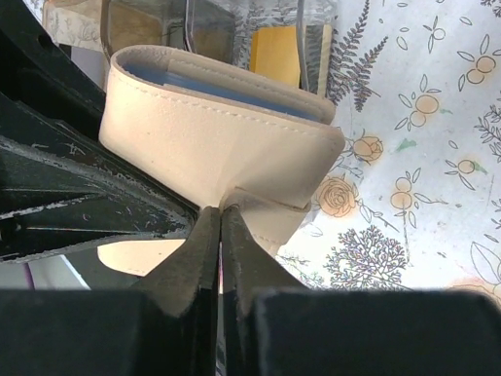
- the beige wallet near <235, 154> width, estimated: 4.8 centimetres
